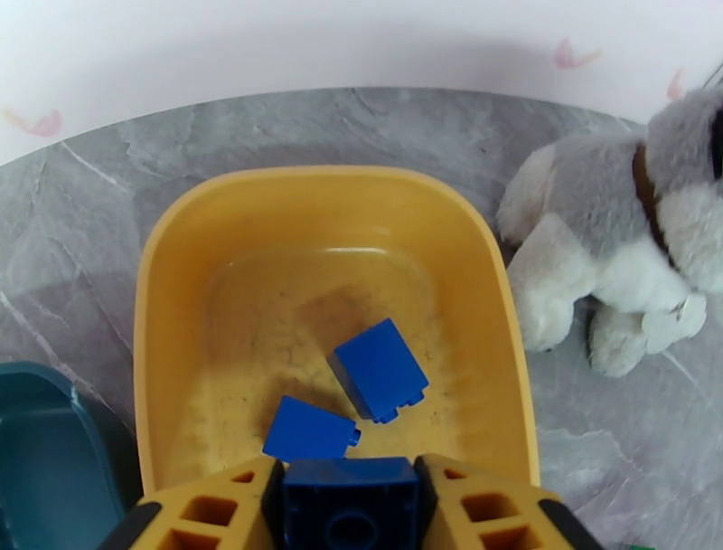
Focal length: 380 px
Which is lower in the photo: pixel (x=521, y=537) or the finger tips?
pixel (x=521, y=537)

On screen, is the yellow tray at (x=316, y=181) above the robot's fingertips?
yes

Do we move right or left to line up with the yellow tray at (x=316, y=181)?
left

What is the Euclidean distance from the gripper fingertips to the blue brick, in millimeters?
18

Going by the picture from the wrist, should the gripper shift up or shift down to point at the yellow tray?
up

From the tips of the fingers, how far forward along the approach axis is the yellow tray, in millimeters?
115

